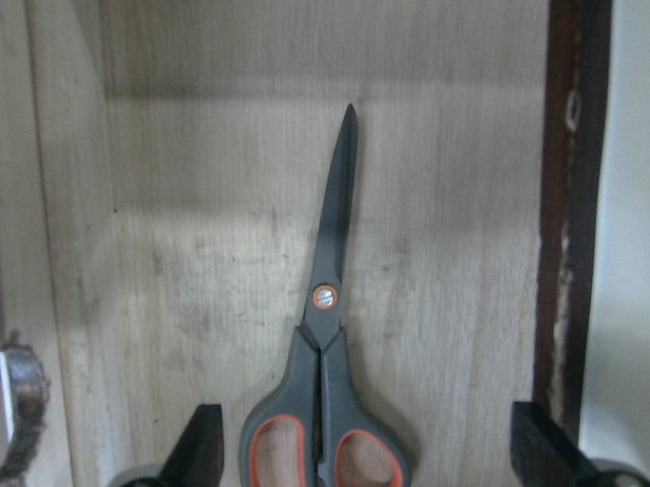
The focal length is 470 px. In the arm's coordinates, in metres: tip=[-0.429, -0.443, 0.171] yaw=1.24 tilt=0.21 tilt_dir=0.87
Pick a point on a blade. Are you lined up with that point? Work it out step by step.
Blade: at (321, 322)
Going straight down, the gripper lands at: (336, 359)
Offset right in the picture ~ -0.006 m
Offset up in the picture ~ 0.016 m
Picture right, in the arm's axes = (cos(yaw), sin(yaw)) = (cos(1.24), sin(1.24)) = (0.325, 0.946)
Picture up, in the arm's axes = (-sin(yaw), cos(yaw)) = (-0.946, 0.325)
Move = offset right * picture right + offset up * picture up = -0.006 * (0.325, 0.946) + 0.016 * (-0.946, 0.325) = (-0.017, 0.000) m
New position = tip + move = (-0.429, -0.443) + (-0.017, 0.000) = (-0.446, -0.443) m
Distance to move = sqrt((-0.017)**2 + 0.000**2) = 0.017 m
Lined up (within 0.02 m)? 0.017 < 0.02, so yes
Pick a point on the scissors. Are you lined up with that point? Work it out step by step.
Scissors: at (315, 396)
Going straight down, the gripper lands at: (336, 359)
Offset right in the picture ~ -0.009 m
Offset up in the picture ~ -0.017 m
Picture right, in the arm's axes = (cos(yaw), sin(yaw)) = (cos(1.24), sin(1.24)) = (0.325, 0.946)
Picture up, in the arm's axes = (-sin(yaw), cos(yaw)) = (-0.946, 0.325)
Move = offset right * picture right + offset up * picture up = -0.009 * (0.325, 0.946) + (-0.017) * (-0.946, 0.325) = (0.013, -0.014) m
New position = tip + move = (-0.429, -0.443) + (0.013, -0.014) = (-0.416, -0.457) m
Distance to move = sqrt(0.013**2 + (-0.014)**2) = 0.019 m
Lined up (within 0.02 m)? 0.019 < 0.02, so yes
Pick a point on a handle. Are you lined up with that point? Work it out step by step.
Handle: at (291, 401)
Going straight down, the gripper lands at: (336, 359)
Offset right in the picture ~ -0.019 m
Offset up in the picture ~ -0.018 m
Picture right, in the arm's axes = (cos(yaw), sin(yaw)) = (cos(1.24), sin(1.24)) = (0.325, 0.946)
Picture up, in the arm's axes = (-sin(yaw), cos(yaw)) = (-0.946, 0.325)
Move = offset right * picture right + offset up * picture up = -0.019 * (0.325, 0.946) + (-0.018) * (-0.946, 0.325) = (0.011, -0.024) m
New position = tip + move = (-0.429, -0.443) + (0.011, -0.024) = (-0.418, -0.467) m
Distance to move = sqrt(0.011**2 + (-0.024)**2) = 0.026 m
Lined up (within 0.02 m)? 0.026 >= 0.02, so no
